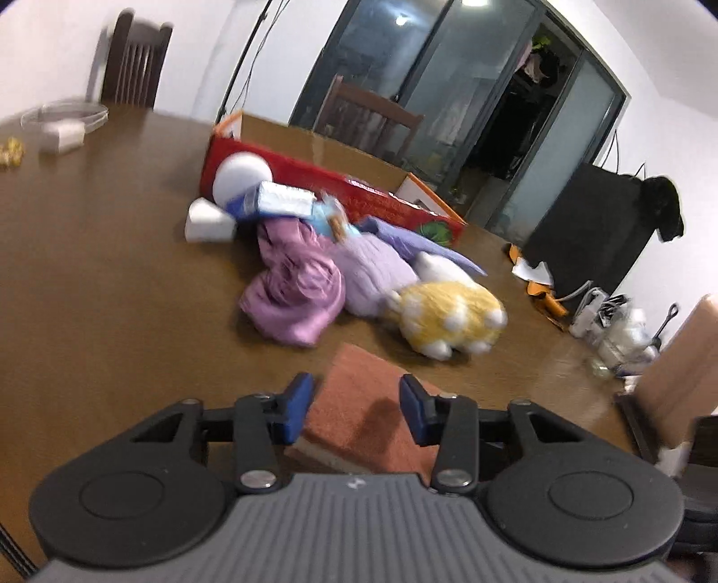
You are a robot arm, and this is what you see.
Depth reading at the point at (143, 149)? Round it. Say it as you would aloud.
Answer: thirty-six centimetres
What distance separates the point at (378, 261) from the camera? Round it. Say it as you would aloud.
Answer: twenty-six centimetres
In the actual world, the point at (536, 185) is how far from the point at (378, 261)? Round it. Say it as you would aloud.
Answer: two hundred sixty-four centimetres
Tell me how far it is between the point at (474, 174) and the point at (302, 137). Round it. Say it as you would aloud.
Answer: three hundred twenty-nine centimetres
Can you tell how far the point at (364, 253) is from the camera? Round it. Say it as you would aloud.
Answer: twenty-five centimetres
